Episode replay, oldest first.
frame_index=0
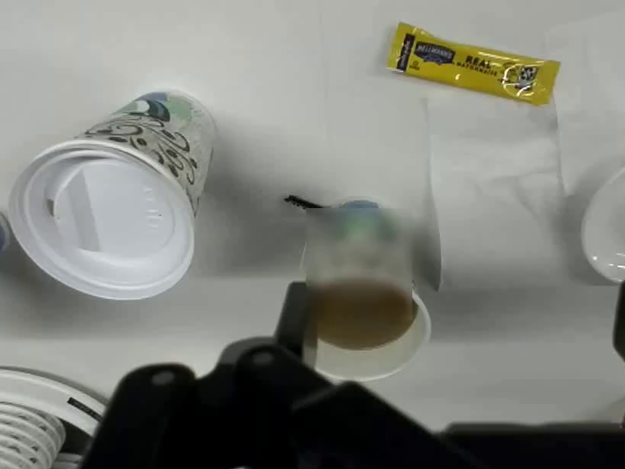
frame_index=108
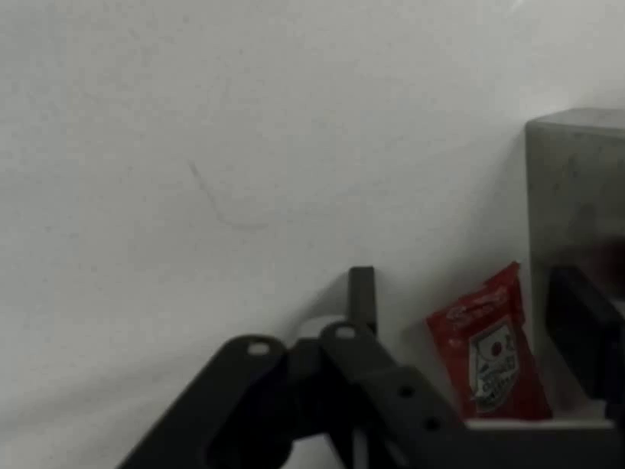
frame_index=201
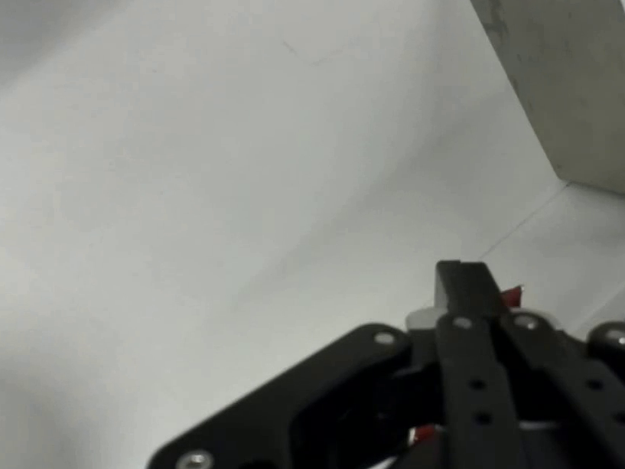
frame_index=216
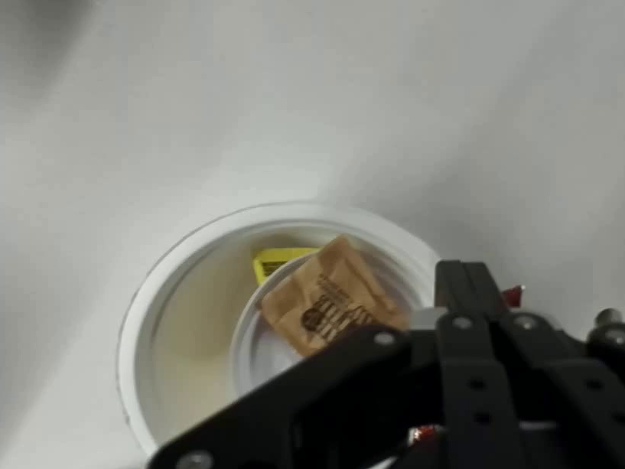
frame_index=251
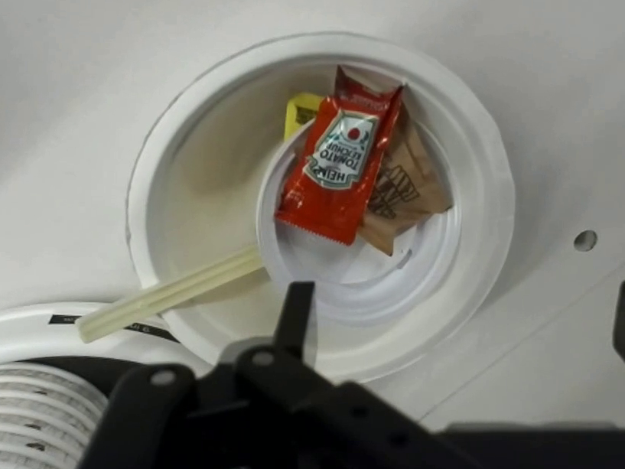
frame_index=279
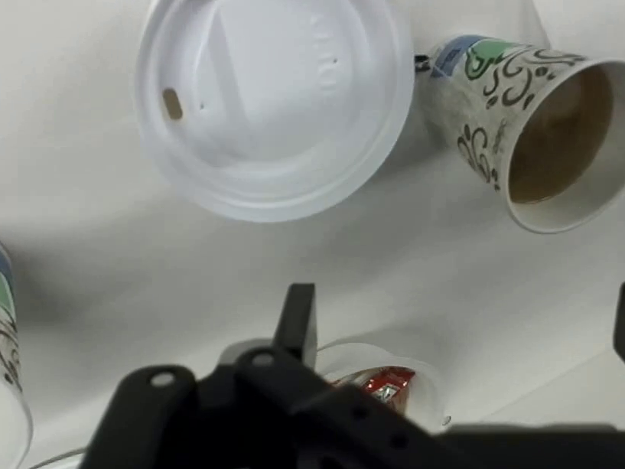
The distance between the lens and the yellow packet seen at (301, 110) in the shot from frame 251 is 23.0 centimetres.
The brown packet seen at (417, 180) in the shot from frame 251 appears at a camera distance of 22.8 centimetres.
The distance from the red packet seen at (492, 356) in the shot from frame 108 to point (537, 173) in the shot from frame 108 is 6.4 centimetres.
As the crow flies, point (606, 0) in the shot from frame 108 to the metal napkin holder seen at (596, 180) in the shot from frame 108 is 6.4 centimetres.
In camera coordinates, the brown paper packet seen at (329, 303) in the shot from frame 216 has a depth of 23.4 centimetres.
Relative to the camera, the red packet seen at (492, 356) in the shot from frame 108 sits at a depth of 18.7 centimetres.
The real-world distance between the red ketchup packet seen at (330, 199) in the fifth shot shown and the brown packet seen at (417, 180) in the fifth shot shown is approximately 3.8 centimetres.
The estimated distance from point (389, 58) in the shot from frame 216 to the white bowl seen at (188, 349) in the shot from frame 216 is 16.1 centimetres.
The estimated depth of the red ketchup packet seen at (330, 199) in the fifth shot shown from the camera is 21.8 centimetres.
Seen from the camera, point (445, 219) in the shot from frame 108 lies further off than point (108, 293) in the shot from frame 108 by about 3.1 centimetres.
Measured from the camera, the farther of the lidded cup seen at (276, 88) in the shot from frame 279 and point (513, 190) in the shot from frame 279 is point (513, 190) in the shot from frame 279.
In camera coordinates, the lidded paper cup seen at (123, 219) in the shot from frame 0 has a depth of 30.8 centimetres.
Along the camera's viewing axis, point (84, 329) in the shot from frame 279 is 34.5 centimetres out.
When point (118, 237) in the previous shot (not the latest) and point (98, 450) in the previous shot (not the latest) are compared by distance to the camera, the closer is point (98, 450) in the previous shot (not the latest).
